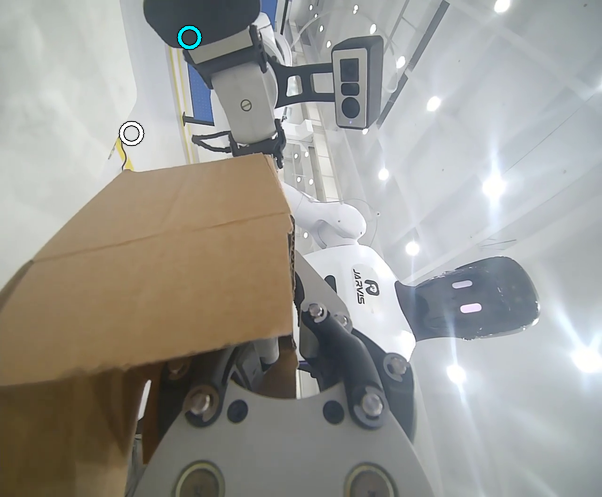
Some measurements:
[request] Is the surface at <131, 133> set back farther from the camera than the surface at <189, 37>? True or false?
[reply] True.
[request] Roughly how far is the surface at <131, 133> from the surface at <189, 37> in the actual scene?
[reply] 2.091 m.
